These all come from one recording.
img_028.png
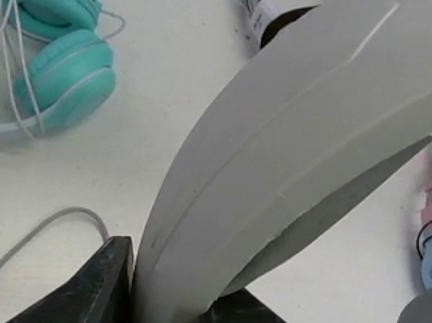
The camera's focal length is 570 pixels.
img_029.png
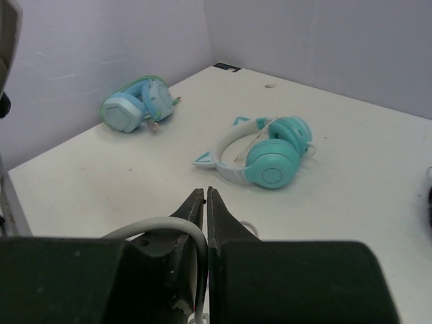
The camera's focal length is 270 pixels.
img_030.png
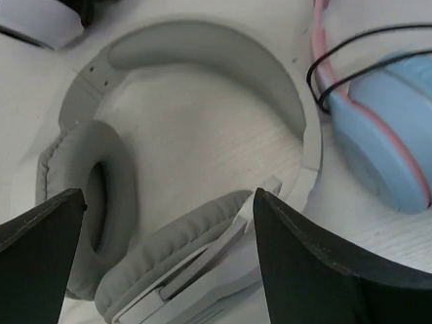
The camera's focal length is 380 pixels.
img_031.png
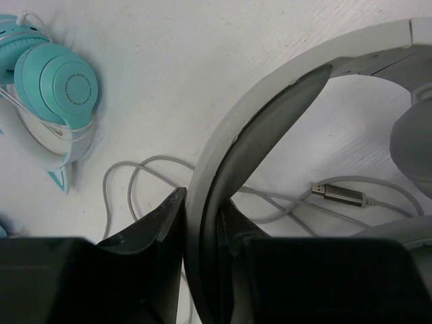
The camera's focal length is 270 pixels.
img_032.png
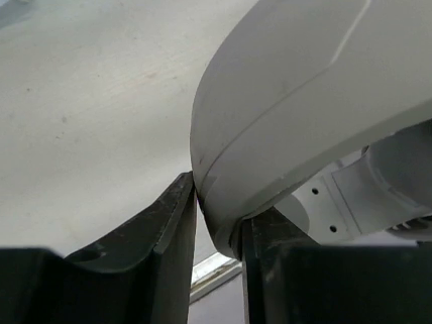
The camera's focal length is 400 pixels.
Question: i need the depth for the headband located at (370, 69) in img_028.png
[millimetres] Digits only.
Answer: 82

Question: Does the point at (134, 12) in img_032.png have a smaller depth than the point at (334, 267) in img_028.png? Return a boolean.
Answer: true

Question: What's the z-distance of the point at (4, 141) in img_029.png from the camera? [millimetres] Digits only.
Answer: 625

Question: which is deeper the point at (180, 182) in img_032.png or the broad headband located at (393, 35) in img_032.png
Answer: point at (180, 182) in img_032.png

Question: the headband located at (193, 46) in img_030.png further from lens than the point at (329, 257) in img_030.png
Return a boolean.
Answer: true

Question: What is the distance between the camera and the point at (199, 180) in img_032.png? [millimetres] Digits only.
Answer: 121

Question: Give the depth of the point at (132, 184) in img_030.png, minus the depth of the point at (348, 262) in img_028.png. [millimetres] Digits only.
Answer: -331

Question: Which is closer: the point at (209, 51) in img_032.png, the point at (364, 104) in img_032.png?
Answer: point at (364, 104) in img_032.png

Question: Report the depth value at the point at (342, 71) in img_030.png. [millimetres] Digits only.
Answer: 262

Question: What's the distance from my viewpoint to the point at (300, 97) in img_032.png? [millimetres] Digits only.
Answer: 90

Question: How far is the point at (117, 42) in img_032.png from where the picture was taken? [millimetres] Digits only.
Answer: 425

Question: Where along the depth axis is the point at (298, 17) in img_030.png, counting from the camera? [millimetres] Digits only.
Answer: 272

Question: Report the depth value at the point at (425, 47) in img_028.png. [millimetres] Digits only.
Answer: 80

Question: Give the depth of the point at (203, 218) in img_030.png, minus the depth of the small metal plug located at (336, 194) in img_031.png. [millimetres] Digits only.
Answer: -60

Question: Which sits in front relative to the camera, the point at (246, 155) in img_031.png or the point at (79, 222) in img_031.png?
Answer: point at (246, 155) in img_031.png

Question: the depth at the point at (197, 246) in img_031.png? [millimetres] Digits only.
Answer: 106

